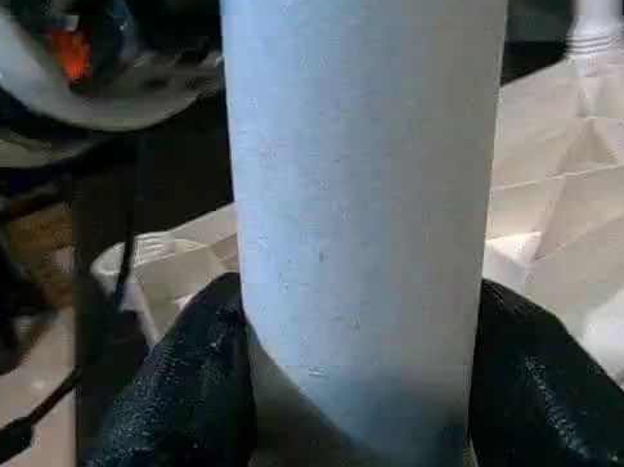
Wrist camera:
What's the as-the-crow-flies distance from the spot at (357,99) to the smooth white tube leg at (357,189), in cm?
~1.2 cm
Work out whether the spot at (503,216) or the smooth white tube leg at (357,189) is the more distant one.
That's the spot at (503,216).
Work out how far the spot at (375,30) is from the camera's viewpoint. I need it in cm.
The camera is 6.2 cm from the spot at (375,30).
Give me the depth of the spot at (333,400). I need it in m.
Approximately 0.076 m.
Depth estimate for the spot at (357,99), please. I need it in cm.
About 6.5 cm.
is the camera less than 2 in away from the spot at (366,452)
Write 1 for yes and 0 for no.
0
